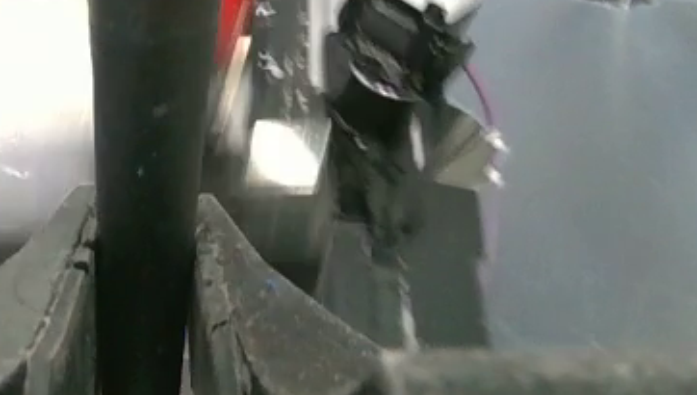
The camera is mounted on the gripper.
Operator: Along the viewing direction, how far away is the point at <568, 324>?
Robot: Looks like 0.623 meters.
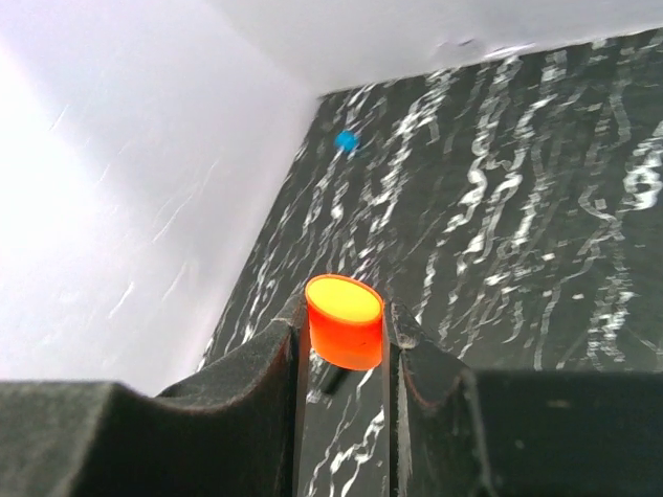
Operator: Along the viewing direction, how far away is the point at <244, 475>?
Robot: Looks like 0.065 meters.
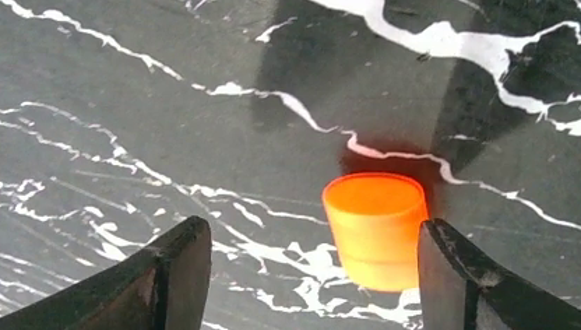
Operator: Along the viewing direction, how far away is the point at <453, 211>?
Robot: Looks like 0.159 meters.
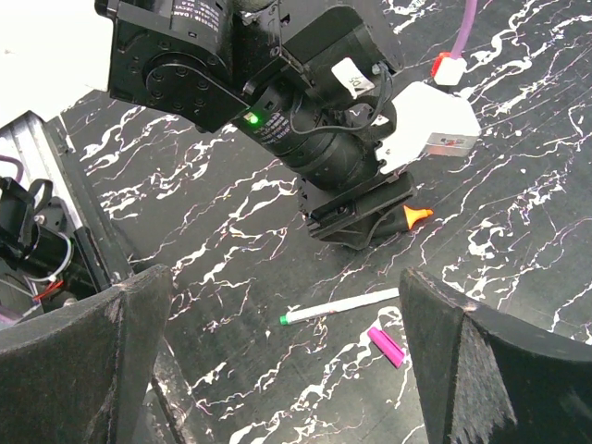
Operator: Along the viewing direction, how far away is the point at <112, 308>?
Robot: Looks like 0.103 meters.
